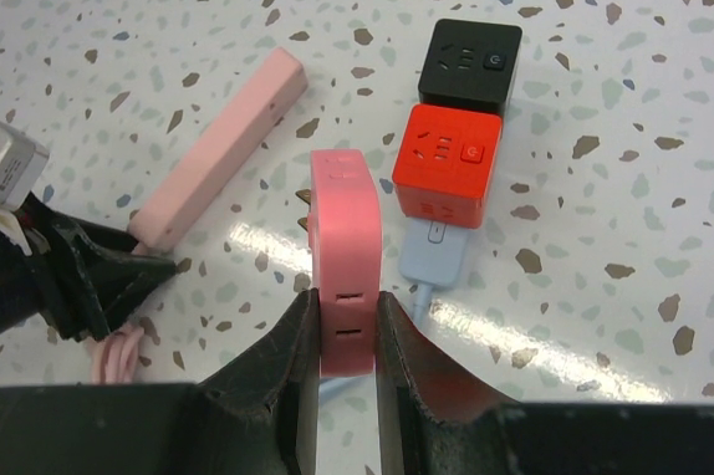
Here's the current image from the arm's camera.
If the wrist rolled 180 degrees so the camera is upside down, would the pink plug block at pixel 187,193 show up to the right or left of the red-orange block at pixel 449,144? Right
A pointer held at the pink plug block at pixel 187,193 should indicate the black block at pixel 472,57. Which way in the image does it aim horizontally, left or right? Right
